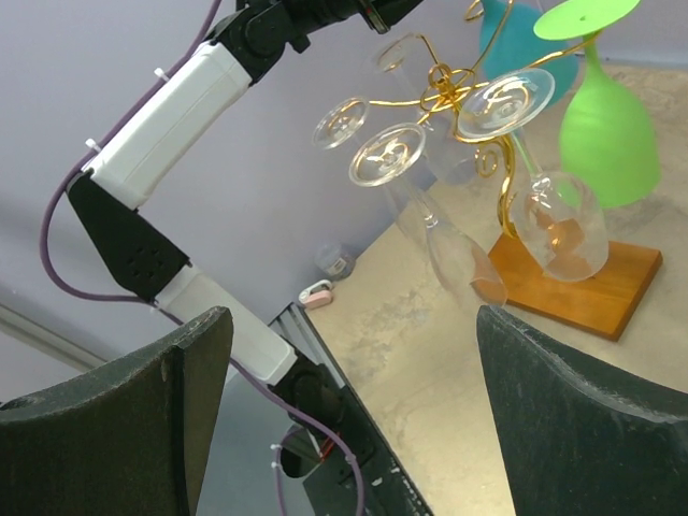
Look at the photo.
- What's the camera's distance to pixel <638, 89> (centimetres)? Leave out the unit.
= 72.9
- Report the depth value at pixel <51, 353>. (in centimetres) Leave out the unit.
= 78.2
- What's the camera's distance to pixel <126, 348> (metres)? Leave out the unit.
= 0.843
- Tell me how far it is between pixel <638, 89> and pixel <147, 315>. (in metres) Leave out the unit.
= 0.903
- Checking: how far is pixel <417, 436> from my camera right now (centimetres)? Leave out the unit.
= 59.4
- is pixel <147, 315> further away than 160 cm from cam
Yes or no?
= No
